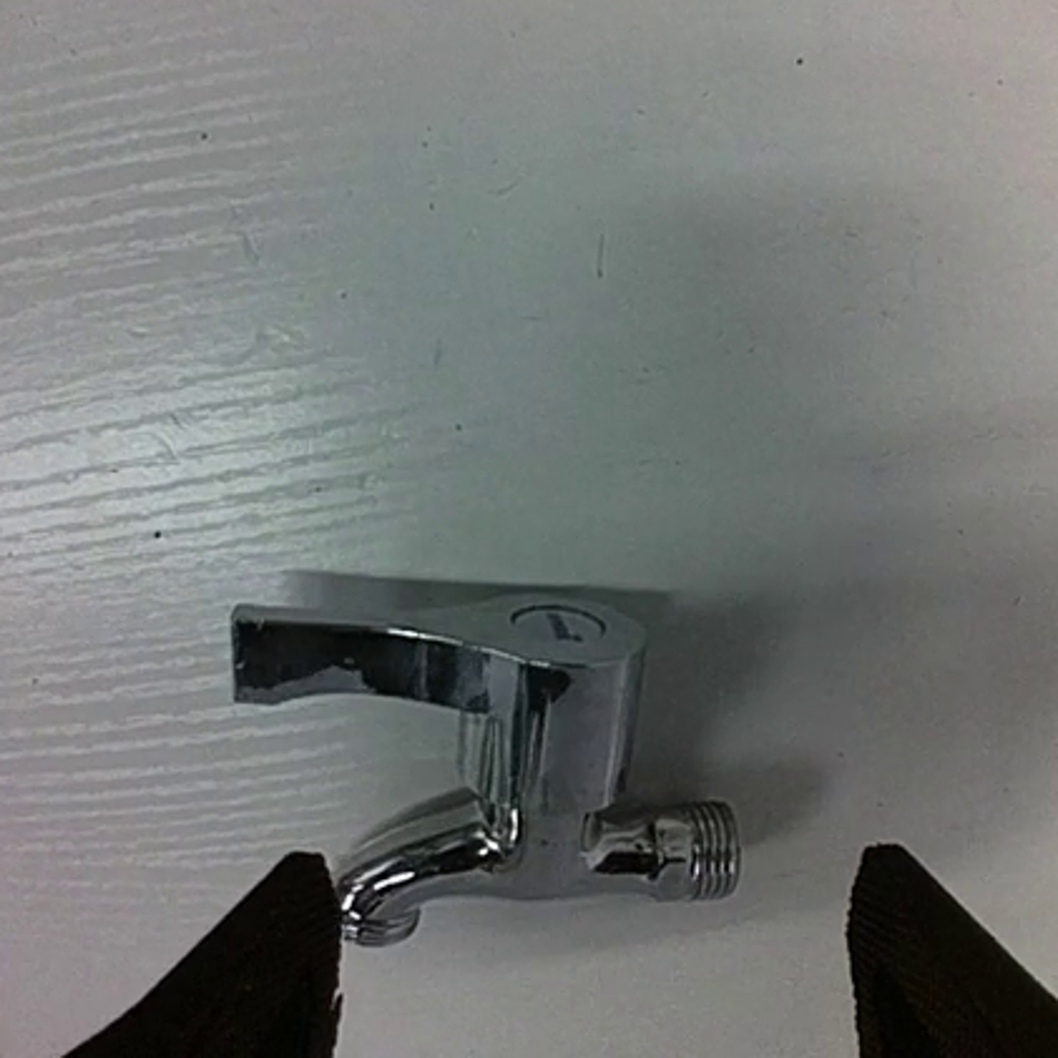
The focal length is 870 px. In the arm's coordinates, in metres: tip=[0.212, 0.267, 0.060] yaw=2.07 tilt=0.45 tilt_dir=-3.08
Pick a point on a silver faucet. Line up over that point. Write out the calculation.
Silver faucet: at (541, 669)
Spot straight below the gripper: (558, 757)
Offset right in the image ≈ -0.003 m
Offset up in the image ≈ 0.016 m
Image right, in the arm's axes = (cos(yaw), sin(yaw)) = (cos(2.07), sin(2.07)) = (-0.479, 0.878)
Image up, in the arm's axes = (-sin(yaw), cos(yaw)) = (-0.878, -0.479)
Move = offset right × image right + offset up × image up = -0.003 × (-0.479, 0.878) + 0.016 × (-0.878, -0.479) = (-0.013, -0.010) m
New position = tip + move = (0.212, 0.267) + (-0.013, -0.010) = (0.199, 0.257) m
Distance to move = √((-0.013)² + (-0.010)²) = 0.016 m
Already lined up (within 0.02 m)? 0.016 < 0.02, so yes
